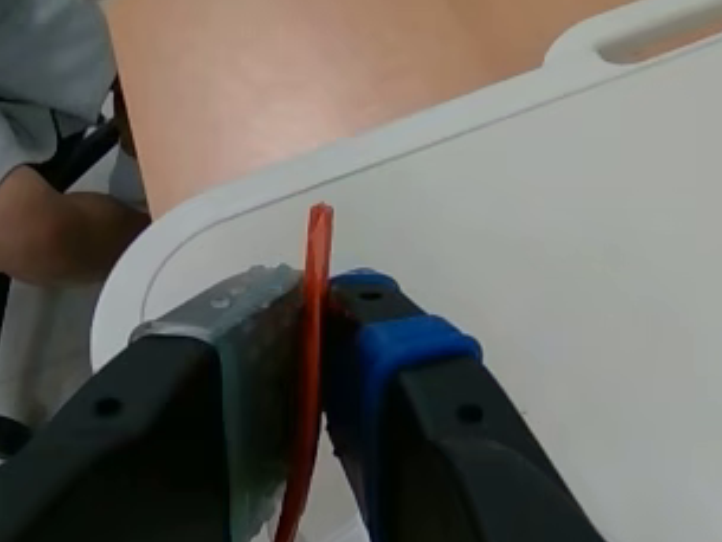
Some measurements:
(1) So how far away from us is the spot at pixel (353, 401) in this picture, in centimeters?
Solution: 10.9 cm
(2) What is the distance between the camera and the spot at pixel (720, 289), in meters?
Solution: 0.296 m
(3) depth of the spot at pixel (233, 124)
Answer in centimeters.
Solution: 68.5 cm
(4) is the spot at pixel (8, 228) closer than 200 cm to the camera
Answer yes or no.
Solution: Yes
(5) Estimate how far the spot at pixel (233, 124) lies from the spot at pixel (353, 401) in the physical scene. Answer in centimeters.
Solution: 59.7 cm
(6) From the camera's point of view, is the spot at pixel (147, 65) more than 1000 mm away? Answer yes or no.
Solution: No
